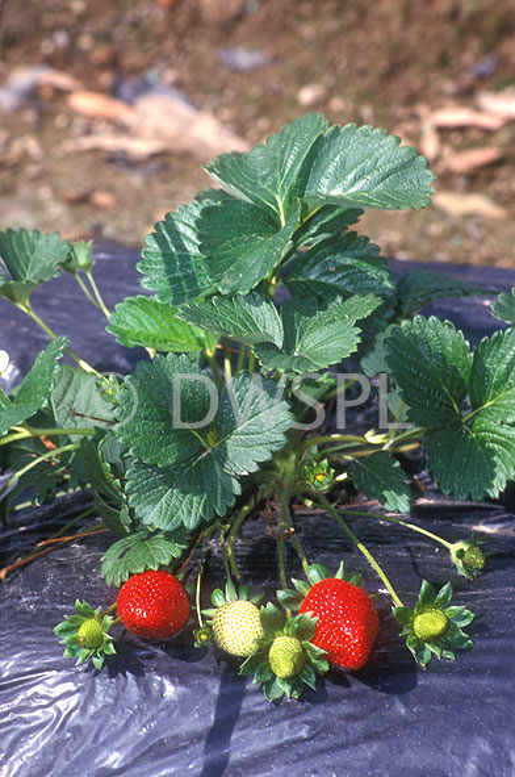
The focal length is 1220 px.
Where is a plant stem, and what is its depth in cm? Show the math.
Location: (360, 547)
Endpoints: (319, 494), (402, 606)
Span in the image = sqrt((402 - 319)**2 + (606 - 494)**2) = 139 px
Real span ~ 6.9 cm
Depth = focal length * real span / span in the image = 1220 * 6.9 / 139 = 60.6 cm
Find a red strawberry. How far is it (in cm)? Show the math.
Location: (342, 622)
Endpoints: (325, 580), (360, 667)
Span in the image = sqrt((360 - 325)**2 + (667 - 580)**2) = 94 px
Real span ~ 3.9 cm
Depth = focal length * real span / span in the image = 1220 * 3.9 / 94 = 50.6 cm
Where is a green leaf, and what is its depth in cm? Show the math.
Location: (213, 459)
Endpoints: (143, 521), (279, 399)
Span in the image = sqrt((279 - 143)**2 + (521 - 399)**2) = 183 px
Real span ~ 7.9 cm
Depth = focal length * real span / span in the image = 1220 * 7.9 / 183 = 52.7 cm
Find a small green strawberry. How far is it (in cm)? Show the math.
Location: (285, 655)
Endpoints: (284, 694), (285, 615)
Span in the image = sqrt((285 - 284)**2 + (694 - 615)**2) = 79 px
Real span ~ 3.3 cm
Depth = focal length * real span / span in the image = 1220 * 3.3 / 79 = 51.0 cm
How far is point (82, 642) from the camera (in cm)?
52.0
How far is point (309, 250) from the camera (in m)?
0.592
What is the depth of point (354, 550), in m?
0.591
